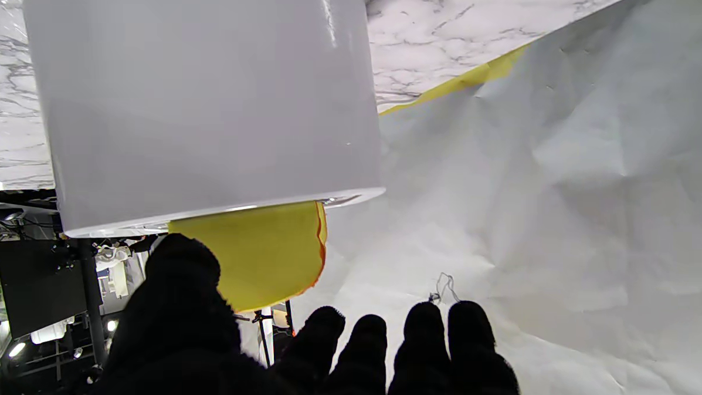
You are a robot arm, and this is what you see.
camera depth of the surface at (218, 26) (millimeters) = 196
farther from camera (the surface at (4, 134) vs the surface at (111, 200)) = surface at (4, 134)
estimated depth of the surface at (121, 63) (millimeters) = 181
farther one between the surface at (385, 249) and the surface at (599, 212) = surface at (385, 249)
the surface at (302, 273) depth (from camera) (millimeters) = 228
